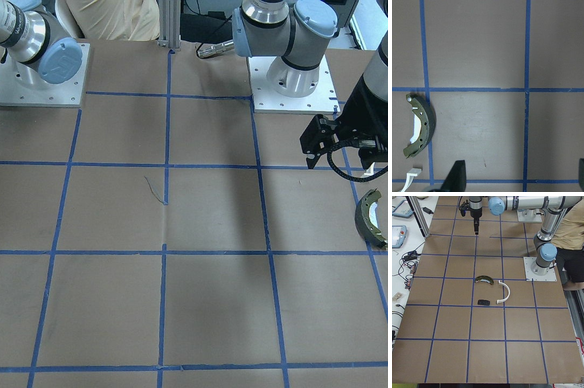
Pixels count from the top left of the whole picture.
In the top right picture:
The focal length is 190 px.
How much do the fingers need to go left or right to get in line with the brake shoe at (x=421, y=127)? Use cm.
left: 21.6

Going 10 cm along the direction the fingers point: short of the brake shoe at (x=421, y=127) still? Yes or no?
Yes.

